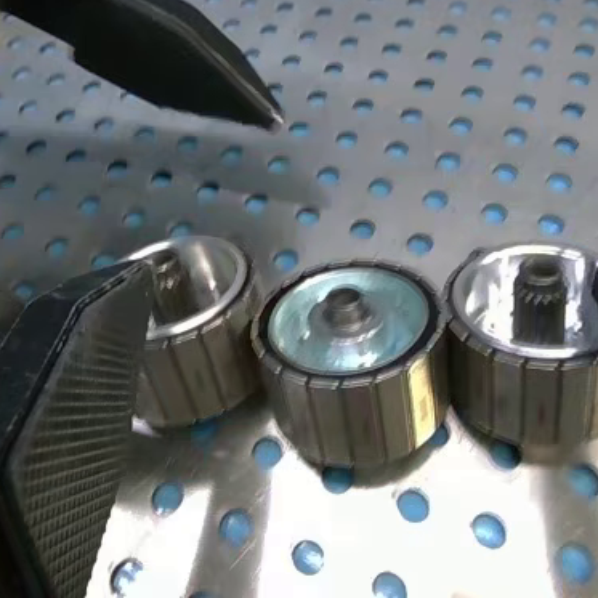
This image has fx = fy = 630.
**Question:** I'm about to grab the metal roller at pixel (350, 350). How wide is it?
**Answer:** 0.034 m

